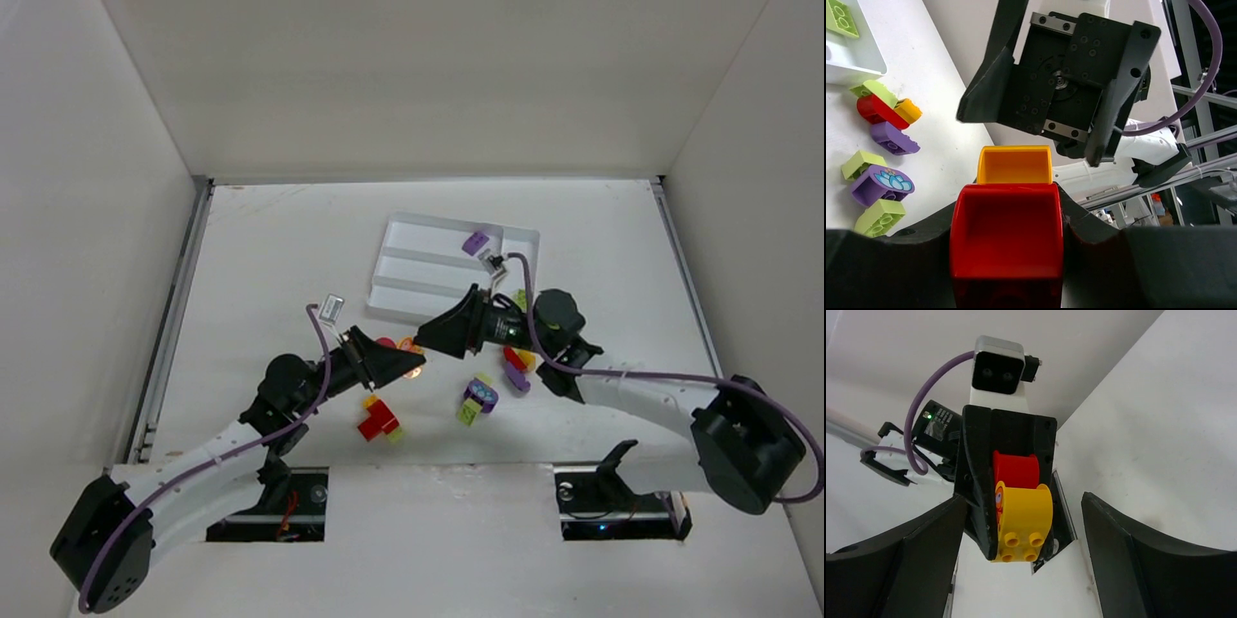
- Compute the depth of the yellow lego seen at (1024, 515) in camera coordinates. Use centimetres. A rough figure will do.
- 15 cm.
